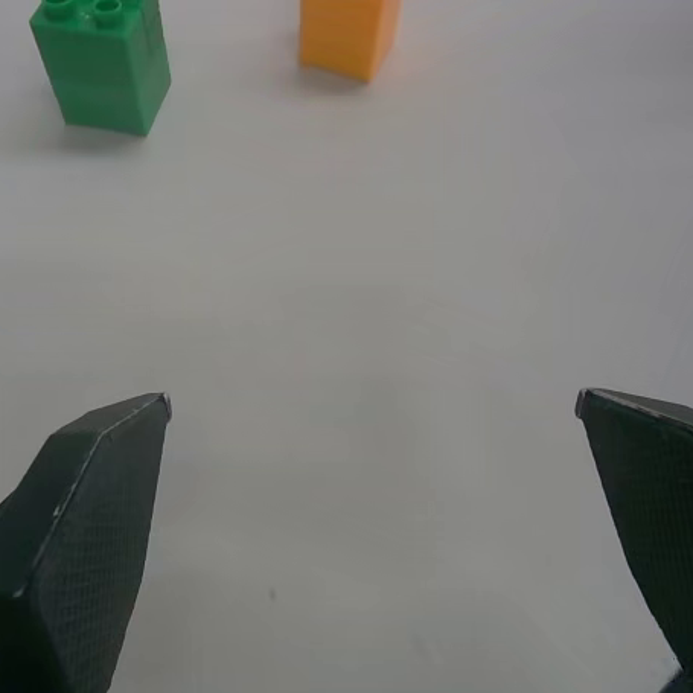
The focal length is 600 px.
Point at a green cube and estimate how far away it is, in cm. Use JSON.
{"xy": [101, 60], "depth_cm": 18.6}
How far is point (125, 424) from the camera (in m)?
0.079
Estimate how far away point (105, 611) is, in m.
0.069
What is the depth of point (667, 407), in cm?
8.5
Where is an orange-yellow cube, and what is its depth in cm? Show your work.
Location: (346, 35)
Opposite edges: (300, 41), (393, 41)
Size in pixels = 393 - 300 = 93 px
True size ≈ 3.4 cm
Distance = focal length * true size / size in pixels = 600 * 3.4 / 93 = 21.9 cm
